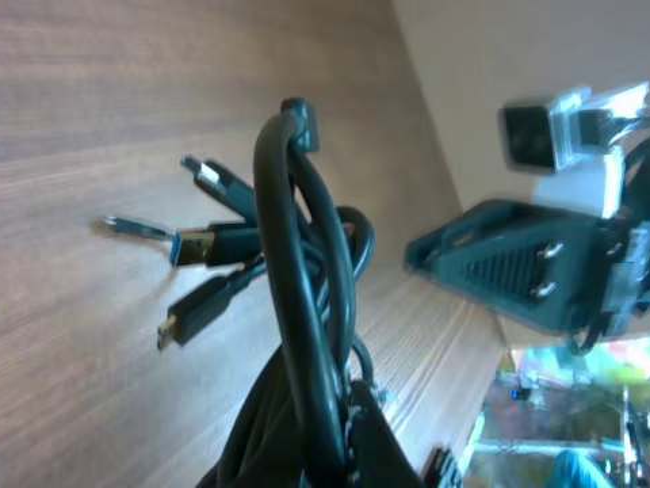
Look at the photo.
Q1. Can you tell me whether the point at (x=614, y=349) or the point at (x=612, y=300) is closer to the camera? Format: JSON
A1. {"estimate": "point at (x=612, y=300)"}

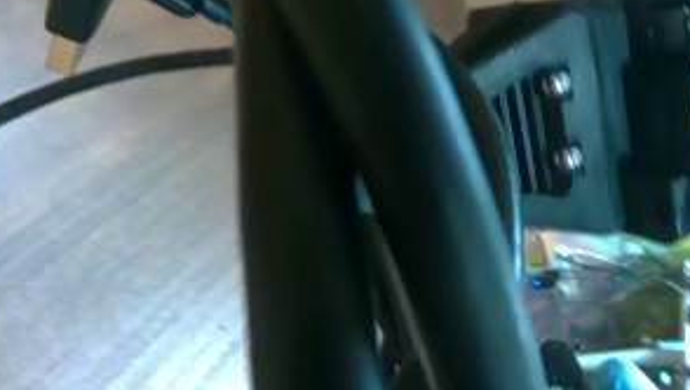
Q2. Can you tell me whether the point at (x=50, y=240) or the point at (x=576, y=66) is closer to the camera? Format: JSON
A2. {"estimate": "point at (x=576, y=66)"}

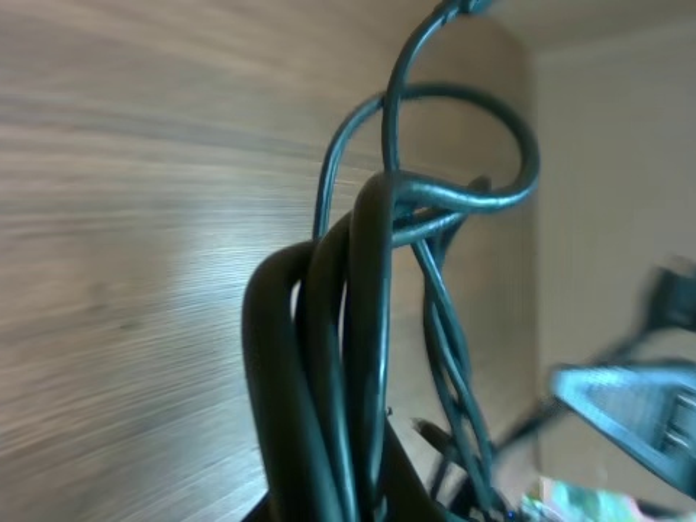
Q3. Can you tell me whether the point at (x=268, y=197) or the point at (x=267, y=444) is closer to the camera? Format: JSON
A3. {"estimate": "point at (x=267, y=444)"}

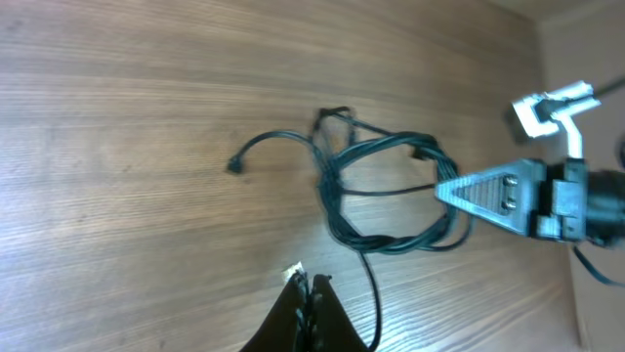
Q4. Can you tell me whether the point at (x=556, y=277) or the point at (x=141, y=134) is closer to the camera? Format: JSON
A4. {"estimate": "point at (x=141, y=134)"}

